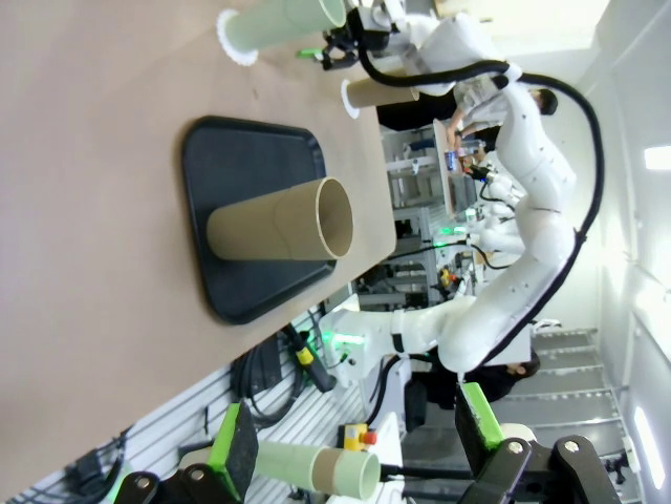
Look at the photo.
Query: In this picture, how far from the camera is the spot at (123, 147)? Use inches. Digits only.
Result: 13.1
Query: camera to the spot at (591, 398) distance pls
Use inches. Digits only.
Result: 131.4
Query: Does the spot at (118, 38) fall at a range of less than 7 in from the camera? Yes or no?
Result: no
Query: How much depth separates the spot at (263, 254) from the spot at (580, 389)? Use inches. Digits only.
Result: 123.5
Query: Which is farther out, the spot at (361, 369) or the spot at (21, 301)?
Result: spot at (361, 369)
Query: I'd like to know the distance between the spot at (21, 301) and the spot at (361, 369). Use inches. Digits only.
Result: 33.3
